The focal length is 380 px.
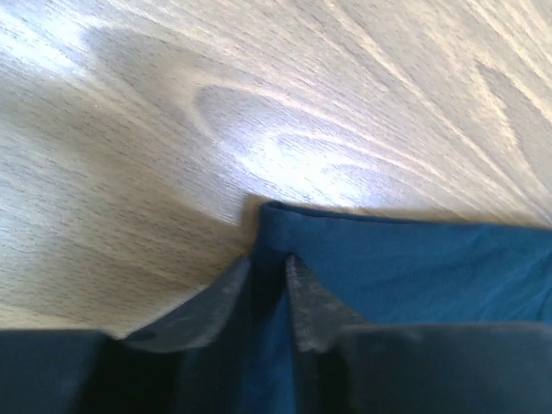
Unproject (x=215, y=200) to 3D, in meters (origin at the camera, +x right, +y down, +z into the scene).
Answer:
(-0.022, -0.002, 0.140)

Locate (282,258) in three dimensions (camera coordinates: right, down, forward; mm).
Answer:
(3, 21, 152)

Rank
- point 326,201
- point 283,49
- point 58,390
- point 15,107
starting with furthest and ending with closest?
point 326,201 > point 283,49 > point 15,107 > point 58,390

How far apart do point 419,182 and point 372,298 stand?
59mm

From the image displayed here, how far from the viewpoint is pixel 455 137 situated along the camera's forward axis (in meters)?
0.176

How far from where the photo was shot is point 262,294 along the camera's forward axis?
152 millimetres

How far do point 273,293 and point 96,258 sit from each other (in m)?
0.068

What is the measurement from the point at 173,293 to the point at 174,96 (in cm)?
7.2

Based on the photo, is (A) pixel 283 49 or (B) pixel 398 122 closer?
(A) pixel 283 49

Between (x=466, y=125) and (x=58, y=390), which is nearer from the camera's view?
(x=58, y=390)

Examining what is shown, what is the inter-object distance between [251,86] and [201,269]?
0.231ft

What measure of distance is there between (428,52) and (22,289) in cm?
17.8

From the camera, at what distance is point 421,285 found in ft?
0.607

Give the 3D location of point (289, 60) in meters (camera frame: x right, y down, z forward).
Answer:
(0.005, -0.053, 0.138)

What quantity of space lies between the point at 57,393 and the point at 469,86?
19.0cm

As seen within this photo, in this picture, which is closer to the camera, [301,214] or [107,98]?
[107,98]

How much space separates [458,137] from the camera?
17.7cm

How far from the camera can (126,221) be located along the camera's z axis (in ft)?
0.428

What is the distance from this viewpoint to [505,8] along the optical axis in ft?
0.552

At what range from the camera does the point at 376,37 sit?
14.8cm

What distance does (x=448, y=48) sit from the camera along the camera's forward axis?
0.162 m

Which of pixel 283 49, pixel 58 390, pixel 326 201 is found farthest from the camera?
pixel 326 201

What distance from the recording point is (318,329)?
7.5cm
